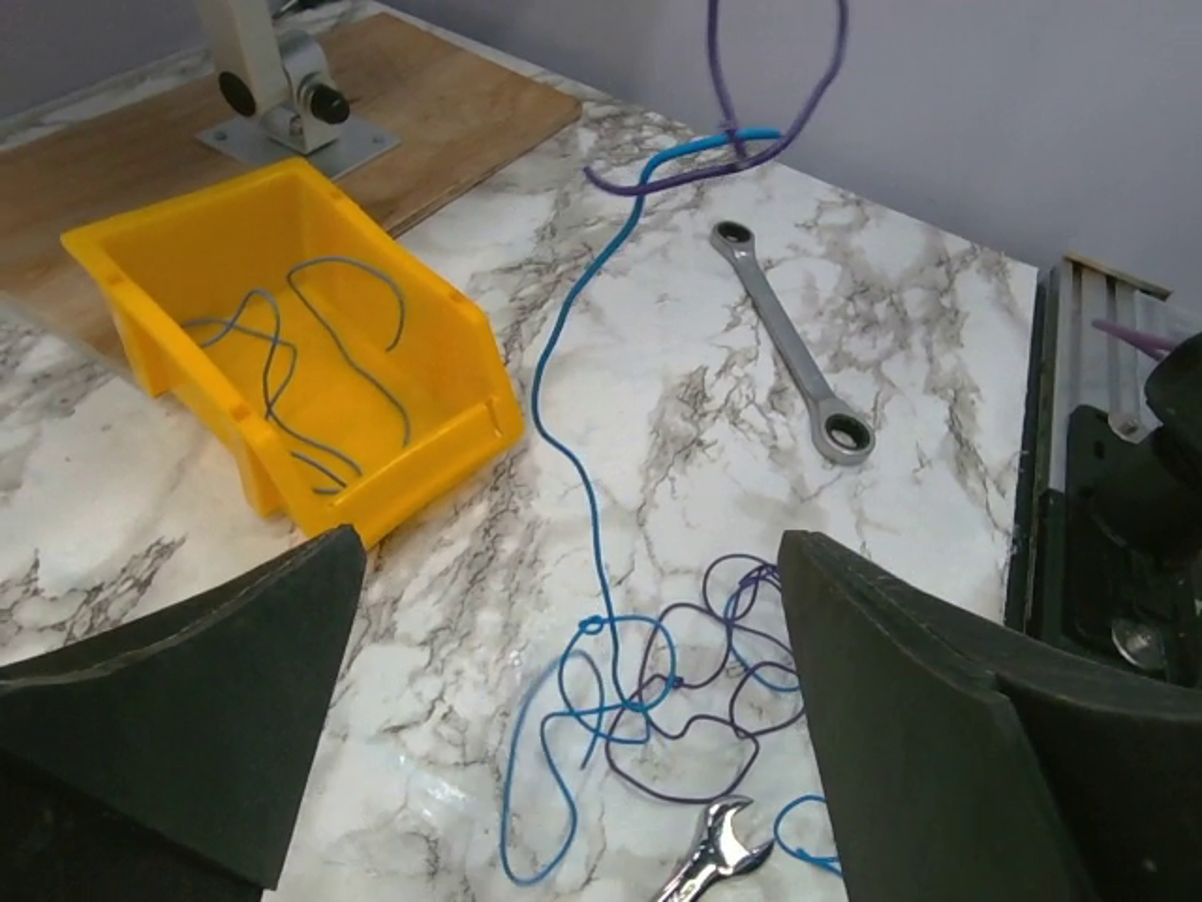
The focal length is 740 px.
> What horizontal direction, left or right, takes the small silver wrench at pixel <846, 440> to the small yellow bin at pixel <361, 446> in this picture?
left
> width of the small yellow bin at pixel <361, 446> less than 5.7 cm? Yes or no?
no
